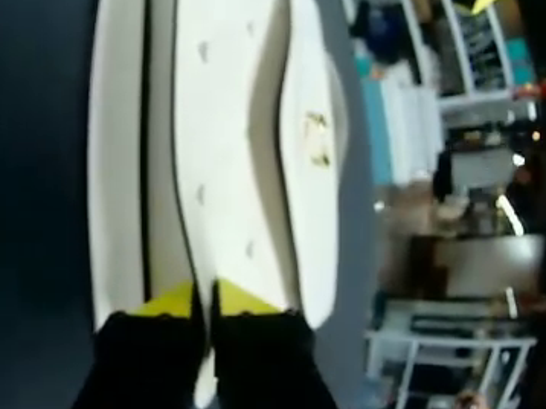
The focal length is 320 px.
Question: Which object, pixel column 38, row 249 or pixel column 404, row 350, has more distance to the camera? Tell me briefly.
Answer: Pixel column 404, row 350 is the farther one.

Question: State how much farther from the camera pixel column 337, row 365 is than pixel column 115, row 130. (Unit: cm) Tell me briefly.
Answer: The gap is 24.4 centimeters.

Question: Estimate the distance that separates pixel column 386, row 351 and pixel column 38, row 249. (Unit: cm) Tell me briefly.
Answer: It's about 378.4 centimeters.

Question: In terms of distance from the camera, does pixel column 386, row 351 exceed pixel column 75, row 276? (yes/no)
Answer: Yes

